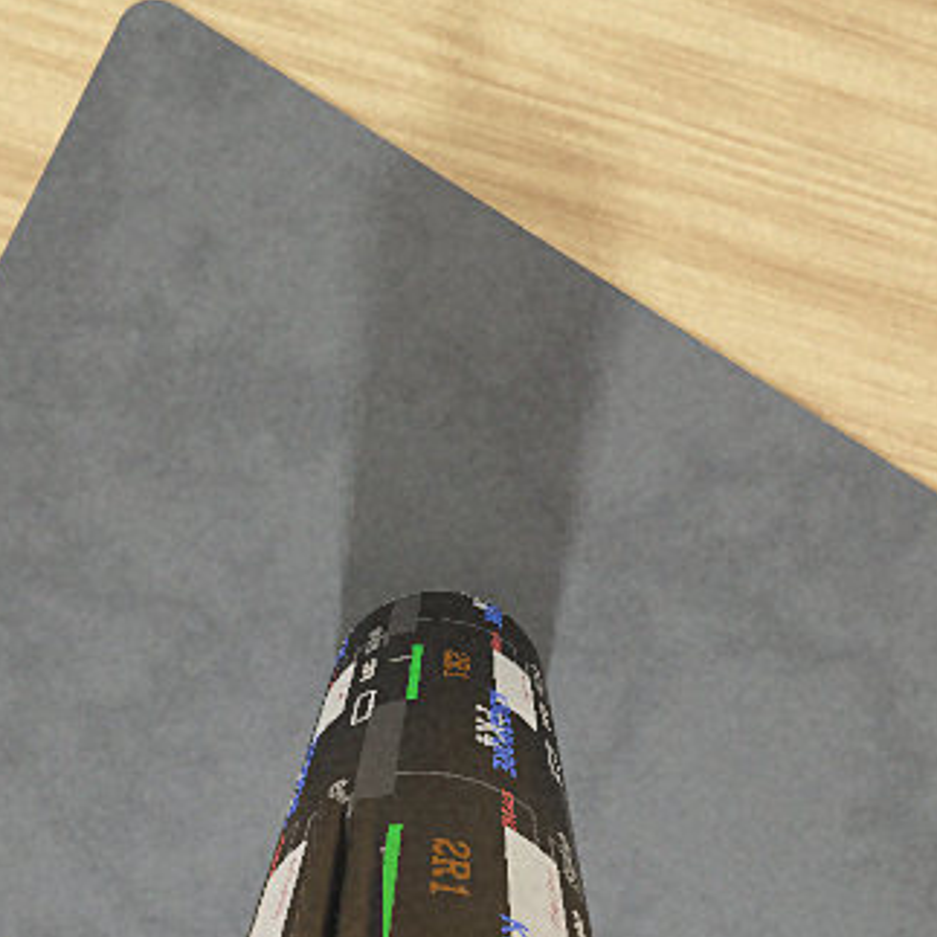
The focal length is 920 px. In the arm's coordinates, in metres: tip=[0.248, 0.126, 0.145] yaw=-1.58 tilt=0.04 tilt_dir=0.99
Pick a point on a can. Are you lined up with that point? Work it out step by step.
Can: pixel (448, 816)
Spot straight below the gripper: (412, 545)
Gap right in the picture ~ 0.011 m
Gap up in the picture ~ -0.011 m
Picture right, in the arm's axes = (cos(yaw), sin(yaw)) = (cos(-1.58), sin(-1.58)) = (-0.009, -1.000)
Picture up, in the arm's axes = (-sin(yaw), cos(yaw)) = (1.000, -0.009)
Move = gap right * picture right + gap up * picture up = 0.011 * (-0.009, -1.000) + (-0.011) * (1.000, -0.009) = (-0.011, -0.011) m
Goal = tip + move = (0.248, 0.126) + (-0.011, -0.011) = (0.237, 0.115) m
Distance to move = sqrt((-0.011)**2 + (-0.011)**2) = 0.016 m
Lined up (within 0.02 m)? 0.016 < 0.02, so yes
